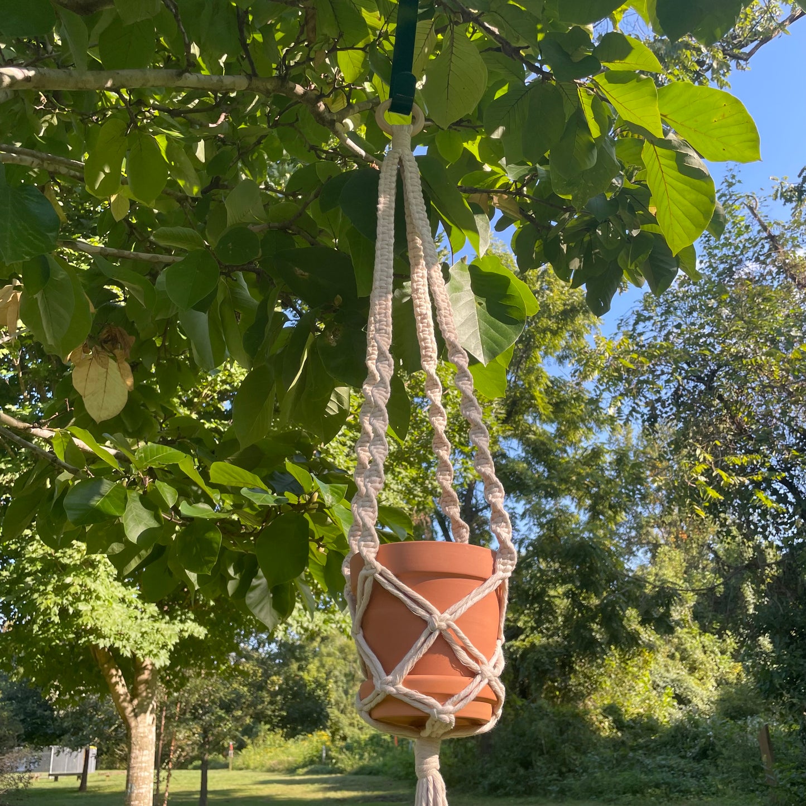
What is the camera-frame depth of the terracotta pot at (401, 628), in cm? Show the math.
Edge pixels: (417, 540), (417, 733)
Real size across the view ≈ 20.8 cm
Apparent size = 733 - 540 = 193 px
Focal length ≈ 800 px
Distance from the camera = focal length · real size / apparent size = 800 · 20.8 / 193 = 86.2 cm
